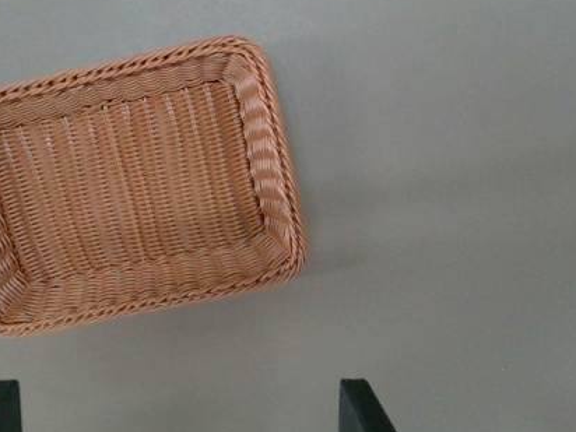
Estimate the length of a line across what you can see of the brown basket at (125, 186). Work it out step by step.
Real size ≈ 24.3 cm
Opposite edges: (85, 67), (141, 310)
Size in pixels = √((141 − 85)² + (310 − 67)²) = 249 px
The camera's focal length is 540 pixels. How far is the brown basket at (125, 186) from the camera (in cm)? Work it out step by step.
Depth = focal length × real size / size in pixels = 540 × 24.3 / 249 = 52.7 cm
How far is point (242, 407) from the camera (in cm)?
62.5
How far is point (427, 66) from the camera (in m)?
0.557
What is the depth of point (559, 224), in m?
0.583
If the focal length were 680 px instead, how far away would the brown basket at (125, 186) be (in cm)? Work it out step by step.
Depth = focal length × real size / size in pixels = 680 × 24.3 / 249 = 66.4 cm
